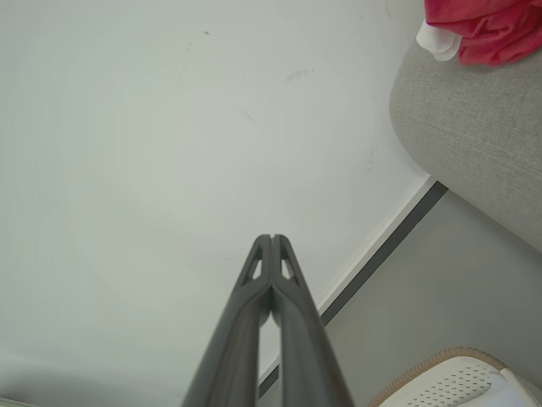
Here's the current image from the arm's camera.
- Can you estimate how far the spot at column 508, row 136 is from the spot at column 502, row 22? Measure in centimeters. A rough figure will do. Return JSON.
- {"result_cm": 8}
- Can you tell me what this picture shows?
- A grey gripper points toward a plain pale wall, with red and white fabric on a grey upholstered surface and a white perforated object with a tan edge at the lower right.
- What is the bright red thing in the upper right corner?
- A crumpled piece of fabric
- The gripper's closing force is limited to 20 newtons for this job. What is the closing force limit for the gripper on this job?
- The closing force limit is 20 newtons.
